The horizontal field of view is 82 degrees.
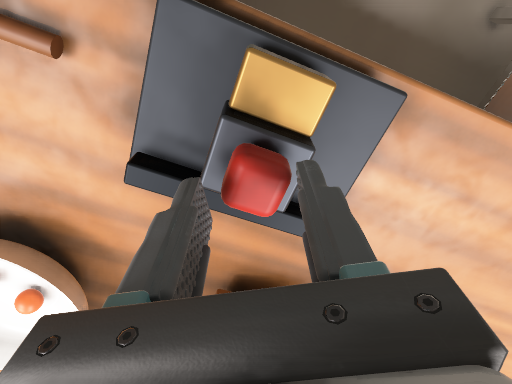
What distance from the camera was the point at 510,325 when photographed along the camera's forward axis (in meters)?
0.37

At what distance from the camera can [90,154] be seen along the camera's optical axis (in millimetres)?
251

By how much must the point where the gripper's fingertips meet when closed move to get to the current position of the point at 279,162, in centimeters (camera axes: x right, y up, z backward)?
(1.4, 1.6, -0.1)

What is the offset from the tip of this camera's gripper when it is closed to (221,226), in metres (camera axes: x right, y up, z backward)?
(-0.032, -0.034, -0.137)

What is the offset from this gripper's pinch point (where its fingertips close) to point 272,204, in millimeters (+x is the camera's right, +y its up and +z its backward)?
(11, -6, -5)

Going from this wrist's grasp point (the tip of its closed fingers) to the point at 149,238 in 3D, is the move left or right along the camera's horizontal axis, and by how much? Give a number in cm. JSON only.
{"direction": "left", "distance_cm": 3.7}

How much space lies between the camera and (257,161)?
0.489 ft

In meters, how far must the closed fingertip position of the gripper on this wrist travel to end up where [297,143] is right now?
0.04

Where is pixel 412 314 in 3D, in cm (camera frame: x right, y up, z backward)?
(2.9, -2.3, -5.5)

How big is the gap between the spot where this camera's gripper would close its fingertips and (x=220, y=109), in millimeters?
77

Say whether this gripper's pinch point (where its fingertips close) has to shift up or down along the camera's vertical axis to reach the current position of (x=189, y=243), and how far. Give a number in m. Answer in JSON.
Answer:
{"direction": "down", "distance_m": 0.020}

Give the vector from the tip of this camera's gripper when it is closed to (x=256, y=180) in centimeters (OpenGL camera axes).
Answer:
(0.2, 0.6, 0.3)

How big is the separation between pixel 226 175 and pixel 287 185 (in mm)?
33

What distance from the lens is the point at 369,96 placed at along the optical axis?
0.20 meters

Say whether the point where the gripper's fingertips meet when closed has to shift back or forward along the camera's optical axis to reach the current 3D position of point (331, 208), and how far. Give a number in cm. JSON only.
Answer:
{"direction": "back", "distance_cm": 4.9}

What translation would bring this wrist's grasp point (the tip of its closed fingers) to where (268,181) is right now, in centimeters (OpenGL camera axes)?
(0.8, 0.6, 0.3)

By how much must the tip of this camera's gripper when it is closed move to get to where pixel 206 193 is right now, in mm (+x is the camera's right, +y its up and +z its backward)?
(-33, -1, -55)

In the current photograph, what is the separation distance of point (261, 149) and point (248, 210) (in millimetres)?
34

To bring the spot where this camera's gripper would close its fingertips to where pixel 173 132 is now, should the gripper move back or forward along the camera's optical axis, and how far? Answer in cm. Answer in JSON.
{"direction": "forward", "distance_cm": 5.5}

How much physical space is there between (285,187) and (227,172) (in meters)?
0.03
